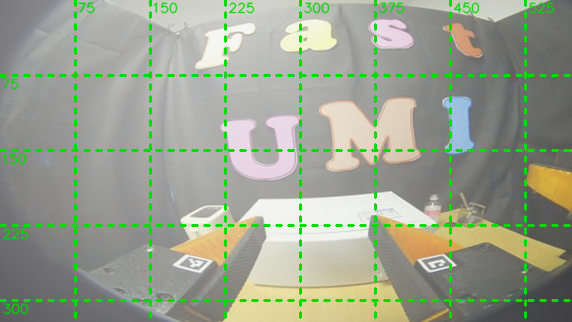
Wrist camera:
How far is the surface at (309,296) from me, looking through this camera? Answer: roughly 34.6 cm
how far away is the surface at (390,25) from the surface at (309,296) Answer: roughly 100.3 cm
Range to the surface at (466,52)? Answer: roughly 50.8 cm
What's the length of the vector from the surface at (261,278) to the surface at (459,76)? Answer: roughly 95.1 cm
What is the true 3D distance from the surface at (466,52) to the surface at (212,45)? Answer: roughly 101.6 cm
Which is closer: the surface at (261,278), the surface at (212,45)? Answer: the surface at (261,278)
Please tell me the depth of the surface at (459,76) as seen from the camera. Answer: roughly 55.2 cm
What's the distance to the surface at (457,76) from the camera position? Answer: roughly 55.6 cm
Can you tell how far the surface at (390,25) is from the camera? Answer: roughly 61.2 cm
